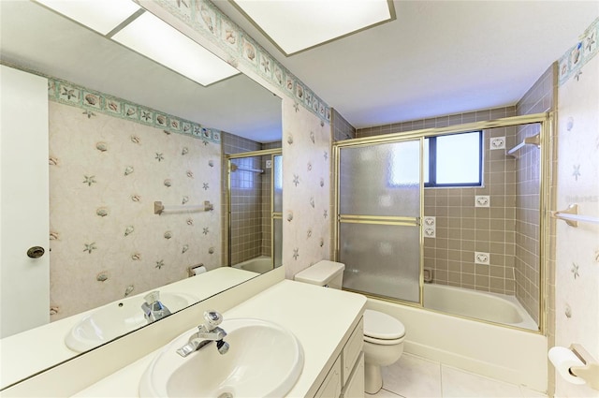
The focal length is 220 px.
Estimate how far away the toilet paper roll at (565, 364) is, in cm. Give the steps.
Opposite edges: (551, 347), (584, 384)
Real size ≈ 22.9 cm
Size in the image = √((584 - 551)² + (384 - 347)²) = 50 px
Distance from the camera = focal length · real size / size in the image = 220 · 22.9 / 50 = 100.8 cm
